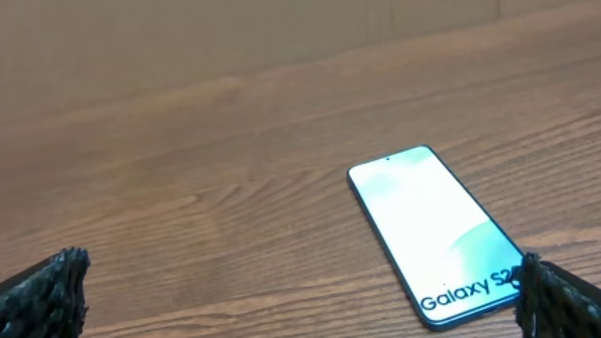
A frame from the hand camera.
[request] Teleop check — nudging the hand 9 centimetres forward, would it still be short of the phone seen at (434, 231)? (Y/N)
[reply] Y
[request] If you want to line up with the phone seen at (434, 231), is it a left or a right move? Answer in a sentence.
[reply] Horizontally, the phone seen at (434, 231) is offset from the gripper to the right.
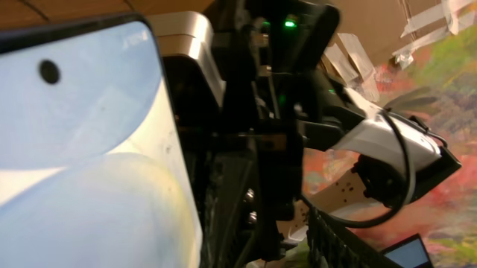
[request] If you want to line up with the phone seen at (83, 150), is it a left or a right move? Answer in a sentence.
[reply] Horizontally, the phone seen at (83, 150) is offset from the gripper to the left.
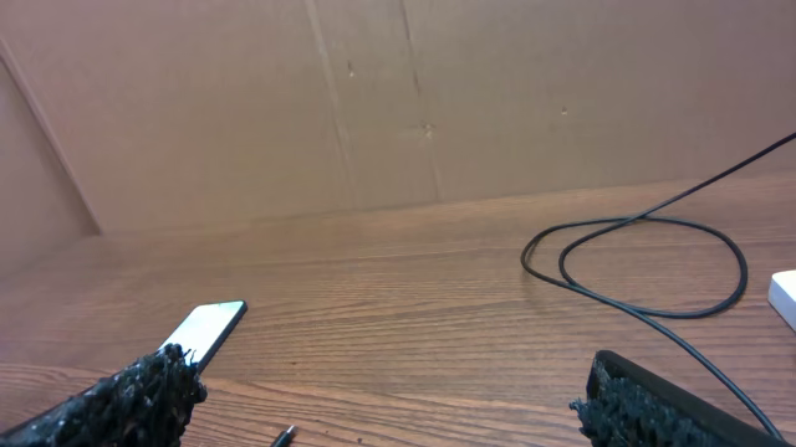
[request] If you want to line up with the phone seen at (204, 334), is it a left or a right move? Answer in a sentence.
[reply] Horizontally, the phone seen at (204, 334) is offset from the gripper to the left.
